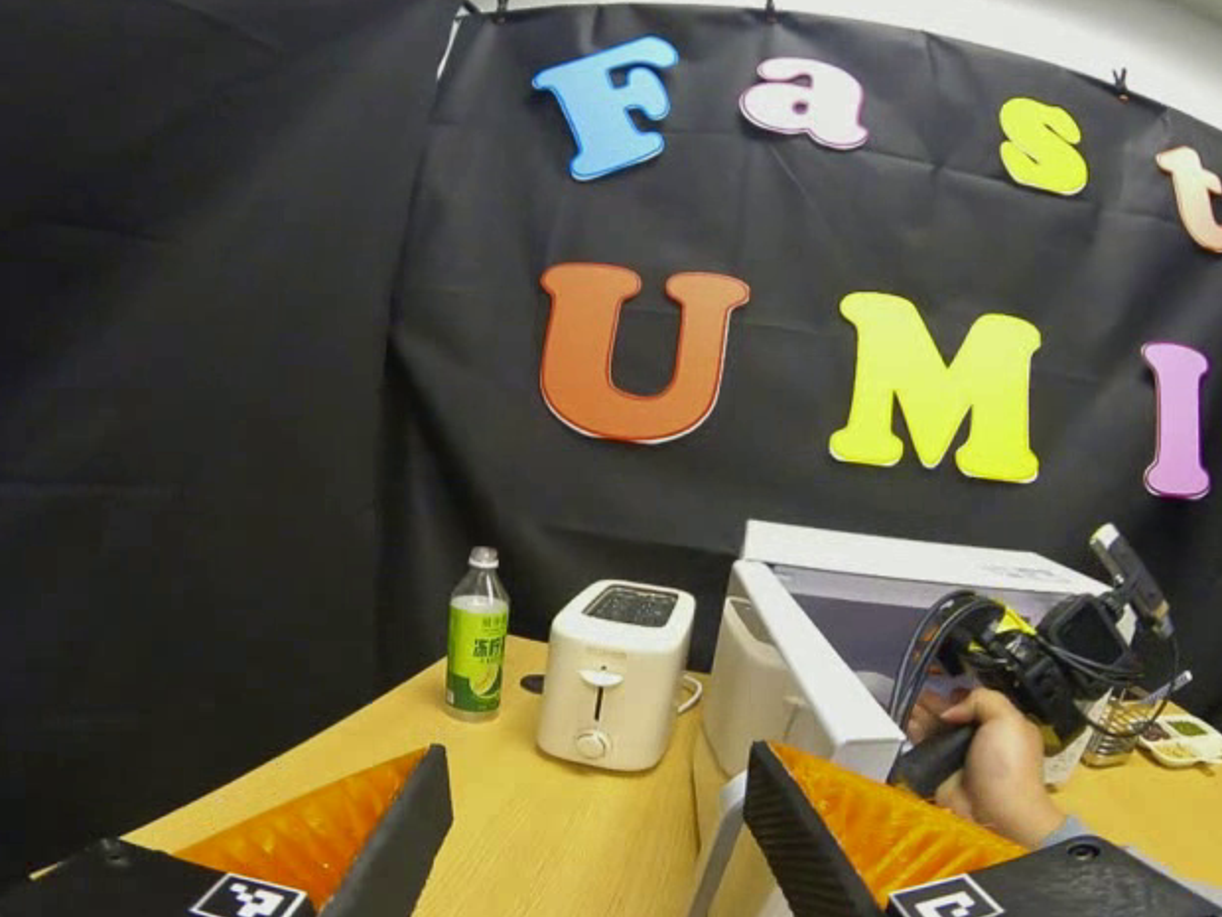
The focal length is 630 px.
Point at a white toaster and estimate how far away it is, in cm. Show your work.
Location: (619, 632)
Opposite edges: (549, 663), (679, 685)
Size in pixels = sqrt((679 - 549)^2 + (685 - 663)^2) = 132 px
Real size: about 12.3 cm
Distance = focal length * real size / size in pixels = 630 * 12.3 / 132 = 58.7 cm
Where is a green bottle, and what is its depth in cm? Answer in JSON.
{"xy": [479, 602], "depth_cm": 61.9}
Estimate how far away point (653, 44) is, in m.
0.969
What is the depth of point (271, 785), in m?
0.424
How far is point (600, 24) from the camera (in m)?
0.980
